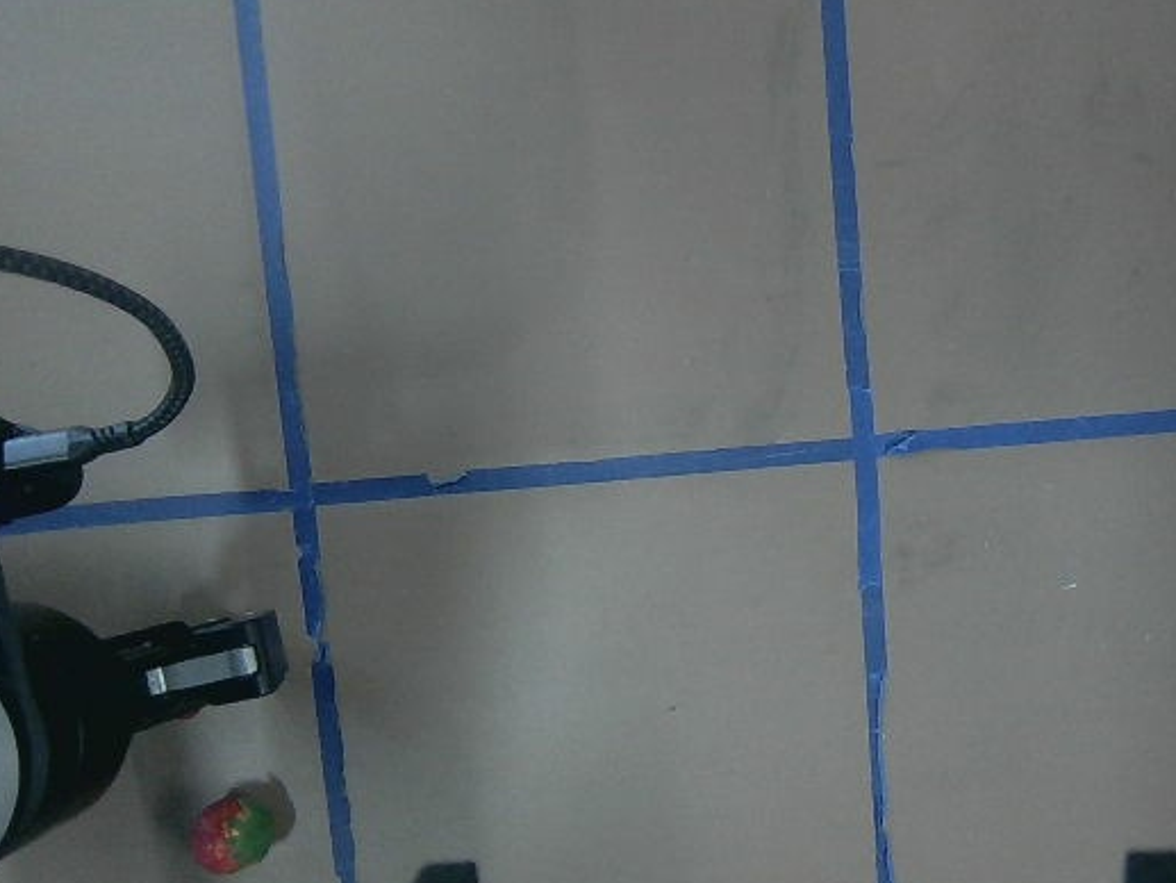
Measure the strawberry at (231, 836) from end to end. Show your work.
True size ~ 3.0 cm
Edge pixels: (201, 818), (263, 855)
Size in the image = sqrt((263 - 201)**2 + (855 - 818)**2) = 72 px
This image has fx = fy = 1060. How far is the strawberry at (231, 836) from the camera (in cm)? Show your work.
Depth = focal length * true size / size in the image = 1060 * 3.0 / 72 = 44.2 cm
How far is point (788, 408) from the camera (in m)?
0.46
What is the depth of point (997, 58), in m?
0.44
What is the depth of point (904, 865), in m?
0.48
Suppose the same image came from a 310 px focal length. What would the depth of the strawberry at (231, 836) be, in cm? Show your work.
Depth = focal length * true size / size in the image = 310 * 3.0 / 72 = 12.9 cm
